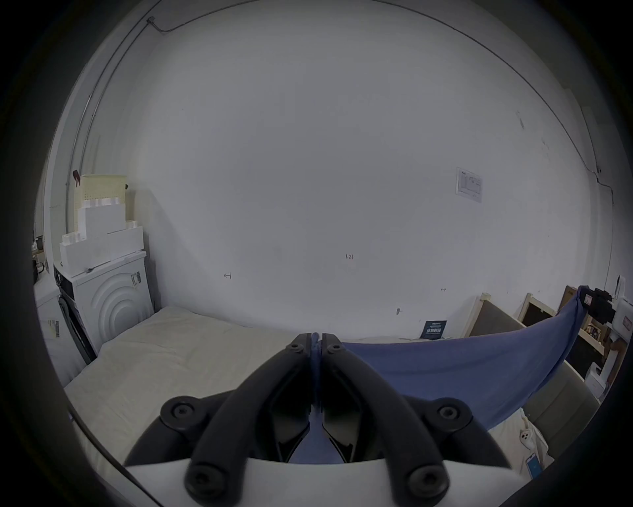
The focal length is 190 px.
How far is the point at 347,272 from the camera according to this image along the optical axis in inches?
36.90

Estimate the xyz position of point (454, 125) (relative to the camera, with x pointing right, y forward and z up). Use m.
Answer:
(0.797, 0.719, 0.748)

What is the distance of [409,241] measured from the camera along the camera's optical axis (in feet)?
2.918

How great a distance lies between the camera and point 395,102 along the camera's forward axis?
0.724 meters

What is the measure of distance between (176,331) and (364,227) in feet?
3.634

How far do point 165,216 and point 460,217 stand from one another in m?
1.762

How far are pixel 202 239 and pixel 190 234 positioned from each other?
0.096 m

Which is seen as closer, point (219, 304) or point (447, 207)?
point (447, 207)

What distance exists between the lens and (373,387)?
0.189ft

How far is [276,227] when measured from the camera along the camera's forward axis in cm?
90.1

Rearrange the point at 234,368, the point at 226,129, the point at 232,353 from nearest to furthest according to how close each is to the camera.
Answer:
the point at 234,368, the point at 232,353, the point at 226,129

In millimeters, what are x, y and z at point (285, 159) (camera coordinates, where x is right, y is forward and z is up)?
(-153, 828, 458)

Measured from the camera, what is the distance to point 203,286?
0.993 m

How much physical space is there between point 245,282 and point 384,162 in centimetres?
95.2

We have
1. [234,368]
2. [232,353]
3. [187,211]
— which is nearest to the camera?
[234,368]

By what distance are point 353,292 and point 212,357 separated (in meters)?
0.761

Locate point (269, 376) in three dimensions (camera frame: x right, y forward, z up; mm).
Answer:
(-20, 65, -51)

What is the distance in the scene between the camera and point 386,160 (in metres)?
0.808

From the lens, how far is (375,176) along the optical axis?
32.62 inches

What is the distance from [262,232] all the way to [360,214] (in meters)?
0.489

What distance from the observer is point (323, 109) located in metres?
0.759

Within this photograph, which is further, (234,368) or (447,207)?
(447,207)

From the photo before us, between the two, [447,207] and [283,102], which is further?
[447,207]
